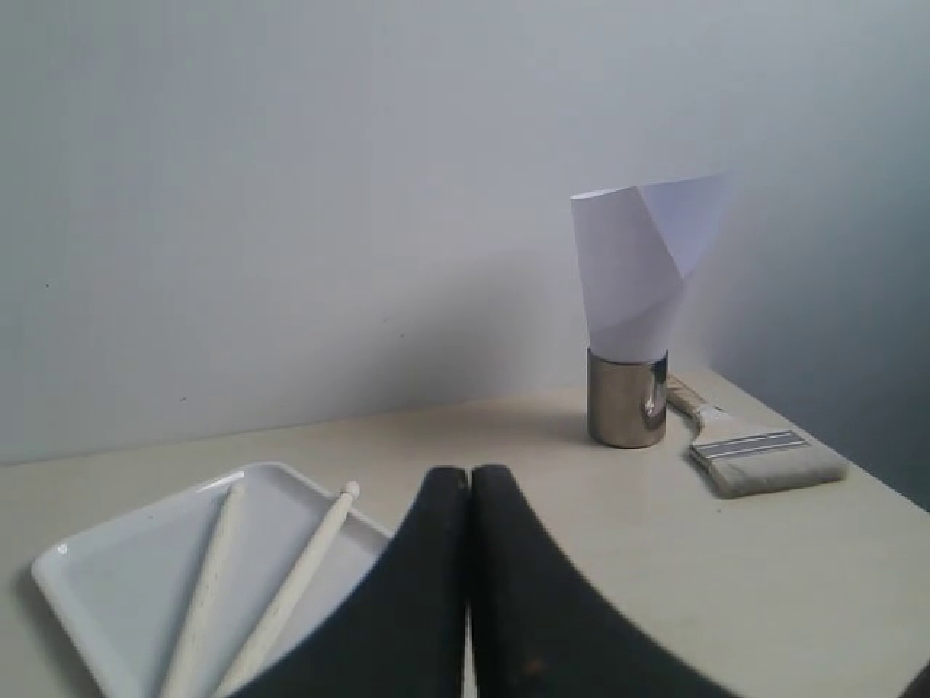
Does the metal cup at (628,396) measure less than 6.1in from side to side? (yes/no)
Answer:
yes
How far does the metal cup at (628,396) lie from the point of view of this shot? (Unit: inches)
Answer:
approximately 23.9in
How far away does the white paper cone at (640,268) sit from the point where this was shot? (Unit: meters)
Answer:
approximately 0.540m
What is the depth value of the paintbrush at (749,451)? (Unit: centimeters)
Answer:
approximately 58.3cm
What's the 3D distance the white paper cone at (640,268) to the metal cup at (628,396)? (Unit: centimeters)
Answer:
approximately 12.3cm
